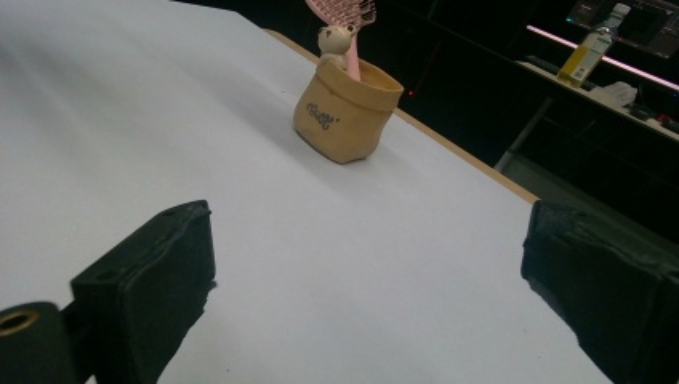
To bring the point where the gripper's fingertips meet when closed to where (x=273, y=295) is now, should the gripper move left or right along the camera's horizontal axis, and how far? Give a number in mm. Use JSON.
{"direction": "left", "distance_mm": 43}

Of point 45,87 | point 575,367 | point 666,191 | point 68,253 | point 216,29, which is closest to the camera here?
point 68,253

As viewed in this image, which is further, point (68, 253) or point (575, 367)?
point (575, 367)

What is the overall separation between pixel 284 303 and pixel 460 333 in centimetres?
10.7

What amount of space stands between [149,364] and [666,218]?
1.886 metres

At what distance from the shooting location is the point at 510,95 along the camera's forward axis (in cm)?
155.5

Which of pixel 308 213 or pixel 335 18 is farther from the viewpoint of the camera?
pixel 335 18

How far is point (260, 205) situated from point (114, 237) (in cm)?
8.6

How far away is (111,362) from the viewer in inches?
2.32

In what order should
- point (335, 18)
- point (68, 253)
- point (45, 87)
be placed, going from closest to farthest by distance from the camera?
point (68, 253), point (45, 87), point (335, 18)

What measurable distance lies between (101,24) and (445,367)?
461 mm

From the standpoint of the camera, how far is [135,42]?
371 mm

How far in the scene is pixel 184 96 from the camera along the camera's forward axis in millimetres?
316

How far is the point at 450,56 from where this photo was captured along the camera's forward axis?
174.2 cm

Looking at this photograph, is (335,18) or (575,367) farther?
(335,18)

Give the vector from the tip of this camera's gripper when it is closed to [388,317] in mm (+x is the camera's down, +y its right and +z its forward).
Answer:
(64, 19, 84)

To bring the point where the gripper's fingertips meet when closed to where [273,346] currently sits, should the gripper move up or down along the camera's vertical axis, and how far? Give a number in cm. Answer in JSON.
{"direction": "down", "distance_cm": 6.4}

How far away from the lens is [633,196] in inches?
56.33

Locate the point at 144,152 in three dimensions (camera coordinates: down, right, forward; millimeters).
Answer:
(-27, -131, 235)

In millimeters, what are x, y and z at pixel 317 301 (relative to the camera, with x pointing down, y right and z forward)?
(59, -11, 188)

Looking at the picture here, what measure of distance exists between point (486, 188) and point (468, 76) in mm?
1476

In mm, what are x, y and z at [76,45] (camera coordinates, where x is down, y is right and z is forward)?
(-136, -243, 320)

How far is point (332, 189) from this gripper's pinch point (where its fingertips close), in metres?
0.169

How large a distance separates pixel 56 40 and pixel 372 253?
0.341m

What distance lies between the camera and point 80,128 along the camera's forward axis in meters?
0.231

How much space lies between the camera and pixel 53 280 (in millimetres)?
148

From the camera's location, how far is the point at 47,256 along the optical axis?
155mm
